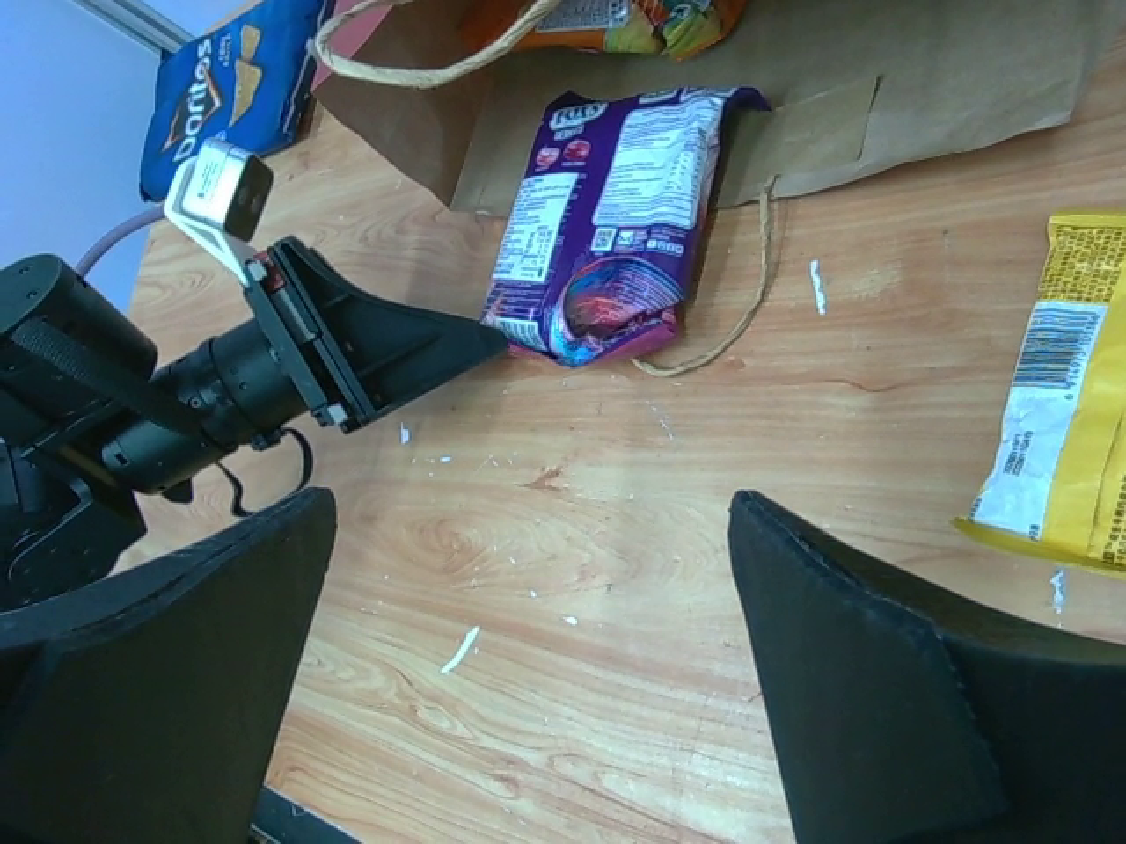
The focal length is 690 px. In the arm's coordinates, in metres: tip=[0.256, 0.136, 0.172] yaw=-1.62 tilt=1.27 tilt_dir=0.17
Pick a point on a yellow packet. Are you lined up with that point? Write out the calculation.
Yellow packet: pixel (1049, 502)
Going straight down, the gripper lands at: (770, 574)
Offset right in the image ≈ 0.096 m
Offset up in the image ≈ 0.015 m
Image right, in the arm's axes = (cos(yaw), sin(yaw)) = (cos(-1.62), sin(-1.62)) = (-0.049, -0.999)
Image up, in the arm's axes = (-sin(yaw), cos(yaw)) = (0.999, -0.049)
Move = offset right × image right + offset up × image up = 0.096 × (-0.049, -0.999) + 0.015 × (0.999, -0.049) = (0.010, -0.097) m
New position = tip + move = (0.256, 0.136) + (0.010, -0.097) = (0.266, 0.039) m
Length of the move = √(0.010² + (-0.097)²) = 0.098 m
Lined up (within 0.02 m)? 0.098 ≥ 0.02, so no
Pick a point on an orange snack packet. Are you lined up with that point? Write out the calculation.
Orange snack packet: pixel (671, 27)
Going straight down, the gripper lands at: (770, 574)
Offset right in the image ≈ -0.012 m
Offset up in the image ≈ 0.265 m
Image right, in the arm's axes = (cos(yaw), sin(yaw)) = (cos(-1.62), sin(-1.62)) = (-0.049, -0.999)
Image up, in the arm's axes = (-sin(yaw), cos(yaw)) = (0.999, -0.049)
Move = offset right × image right + offset up × image up = -0.012 × (-0.049, -0.999) + 0.265 × (0.999, -0.049) = (0.265, -0.001) m
New position = tip + move = (0.256, 0.136) + (0.265, -0.001) = (0.521, 0.135) m
Length of the move = √(0.265² + (-0.001)²) = 0.265 m
Lined up (within 0.02 m)? 0.265 ≥ 0.02, so no
